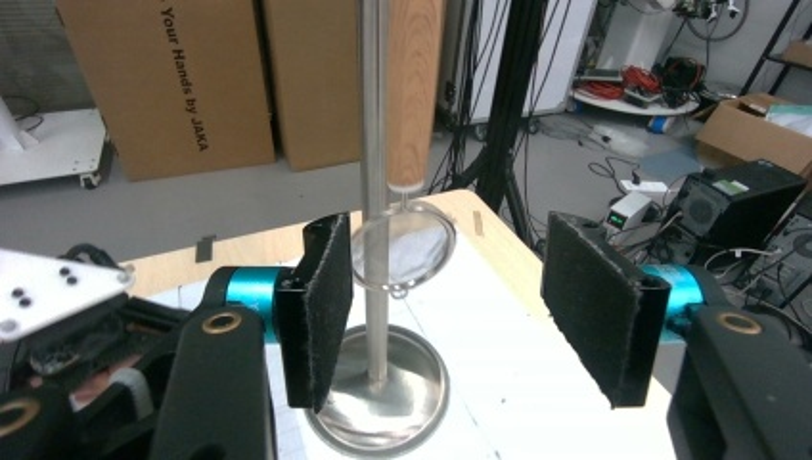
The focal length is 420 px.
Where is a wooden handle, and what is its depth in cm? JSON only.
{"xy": [416, 29], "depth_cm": 17.8}
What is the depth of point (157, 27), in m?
1.443
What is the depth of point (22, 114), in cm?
197.7
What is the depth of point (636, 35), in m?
2.536
